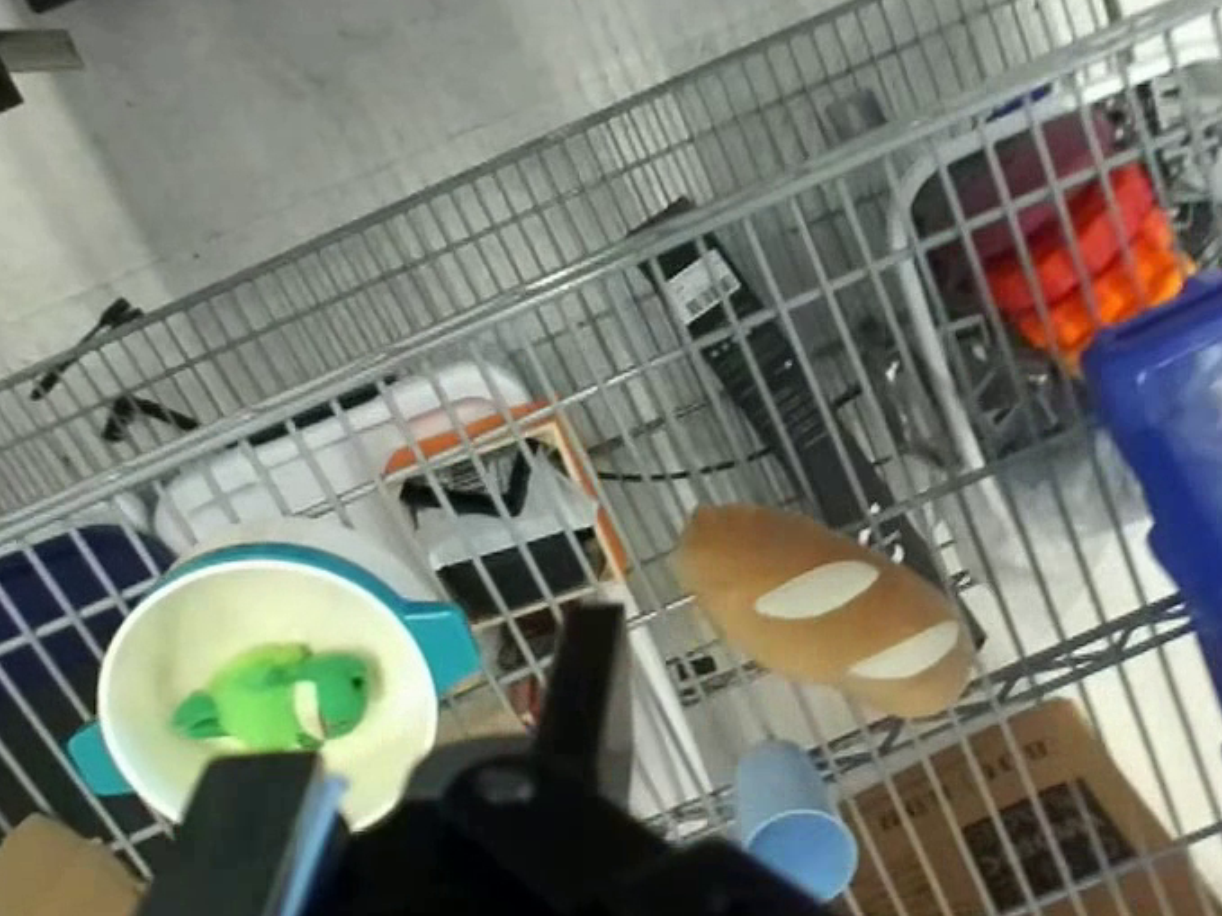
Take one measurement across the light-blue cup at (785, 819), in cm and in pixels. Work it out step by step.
Real size ≈ 7.5 cm
Edge pixels: (743, 756), (837, 896)
Size in pixels = sqrt((837 - 743)^2 + (896 - 756)^2) = 169 px
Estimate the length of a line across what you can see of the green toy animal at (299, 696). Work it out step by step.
Real size ≈ 7.6 cm
Edge pixels: (180, 700), (370, 695)
Size in pixels = sqrt((370 - 180)^2 + (700 - 695)^2) = 190 px
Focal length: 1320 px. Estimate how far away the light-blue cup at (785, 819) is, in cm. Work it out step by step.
Distance = focal length * real size / size in pixels = 1320 * 7.5 / 169 = 58.6 cm
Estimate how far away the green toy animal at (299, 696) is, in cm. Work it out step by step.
Distance = focal length * real size / size in pixels = 1320 * 7.6 / 190 = 52.8 cm
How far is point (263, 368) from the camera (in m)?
1.169
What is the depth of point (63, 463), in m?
1.196
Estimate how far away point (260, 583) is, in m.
0.511
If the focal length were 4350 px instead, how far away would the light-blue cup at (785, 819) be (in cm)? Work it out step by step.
Distance = focal length * real size / size in pixels = 4350 * 7.5 / 169 = 193.0 cm
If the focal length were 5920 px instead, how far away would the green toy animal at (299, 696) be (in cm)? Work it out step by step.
Distance = focal length * real size / size in pixels = 5920 * 7.6 / 190 = 236.8 cm
